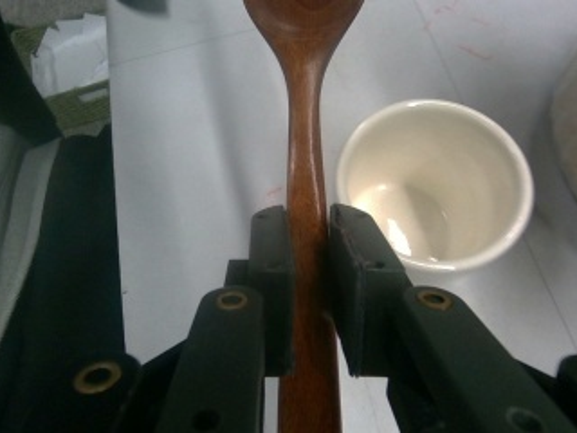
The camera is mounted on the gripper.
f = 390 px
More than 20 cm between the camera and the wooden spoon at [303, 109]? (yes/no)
No.
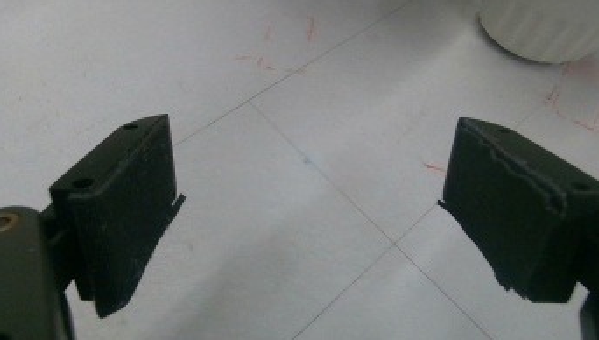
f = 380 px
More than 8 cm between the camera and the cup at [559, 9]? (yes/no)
Yes.
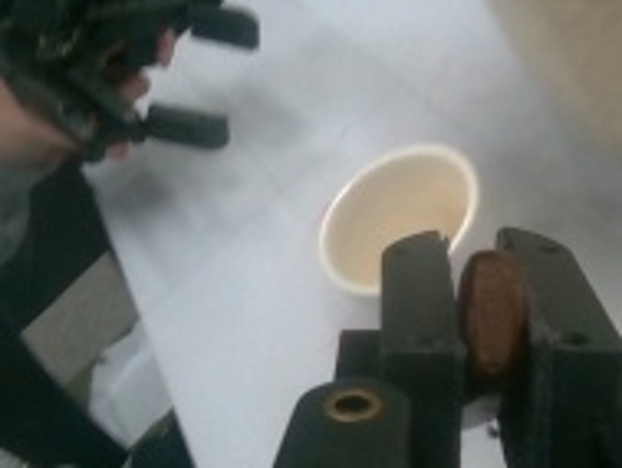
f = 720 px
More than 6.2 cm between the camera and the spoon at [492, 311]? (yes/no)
Yes.
